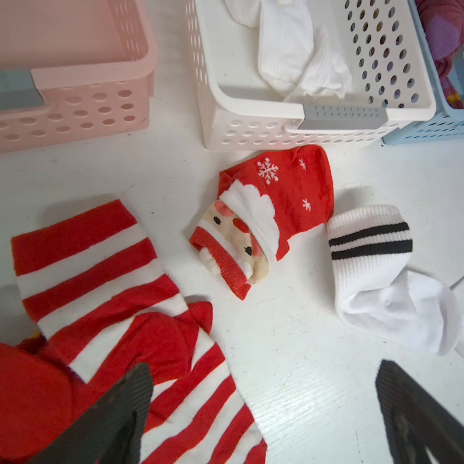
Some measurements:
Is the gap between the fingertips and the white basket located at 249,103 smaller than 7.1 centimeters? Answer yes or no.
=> No.
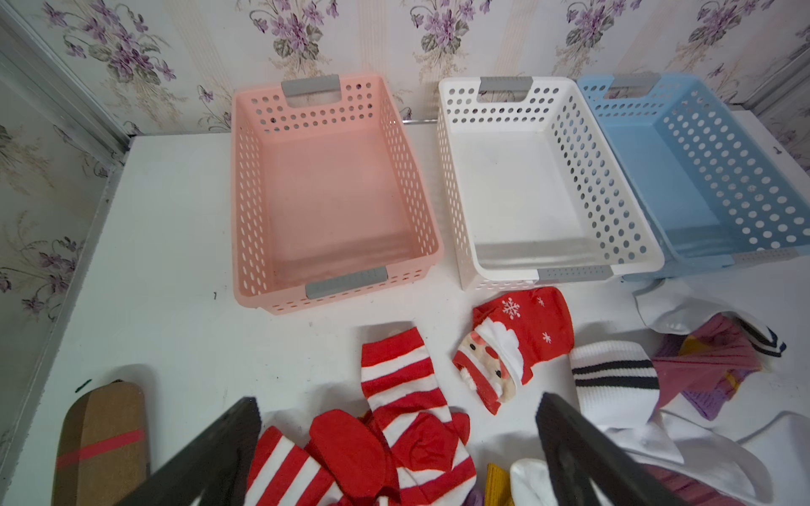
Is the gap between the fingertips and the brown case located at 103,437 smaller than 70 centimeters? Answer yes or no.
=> Yes.
